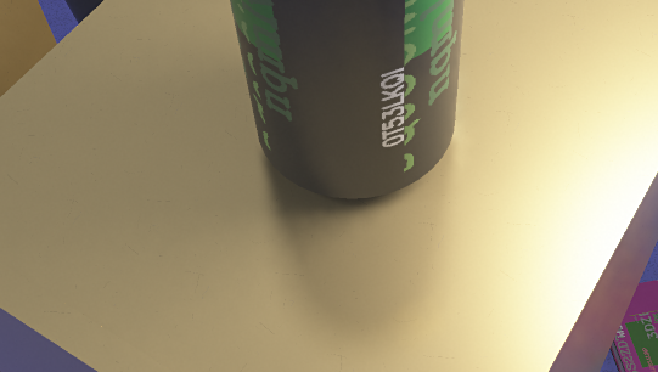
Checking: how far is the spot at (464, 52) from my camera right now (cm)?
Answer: Approx. 32 cm
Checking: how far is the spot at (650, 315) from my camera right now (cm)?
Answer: Approx. 79 cm
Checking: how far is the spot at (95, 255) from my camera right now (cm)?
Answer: Approx. 28 cm
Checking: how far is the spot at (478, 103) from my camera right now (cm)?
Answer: Approx. 31 cm
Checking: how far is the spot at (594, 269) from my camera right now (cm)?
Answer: Approx. 27 cm
